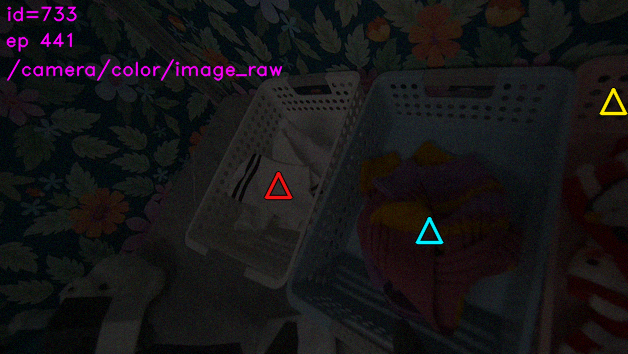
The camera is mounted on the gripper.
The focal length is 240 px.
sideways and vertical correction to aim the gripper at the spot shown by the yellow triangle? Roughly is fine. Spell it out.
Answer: right: eleven inches; up: two inches
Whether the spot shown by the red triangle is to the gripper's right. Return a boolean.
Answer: false
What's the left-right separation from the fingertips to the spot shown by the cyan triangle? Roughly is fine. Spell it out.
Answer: right: four inches
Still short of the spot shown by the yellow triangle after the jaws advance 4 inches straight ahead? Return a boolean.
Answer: true
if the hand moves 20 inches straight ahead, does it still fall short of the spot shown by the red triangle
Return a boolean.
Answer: false
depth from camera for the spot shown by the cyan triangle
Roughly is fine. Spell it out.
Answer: ten inches
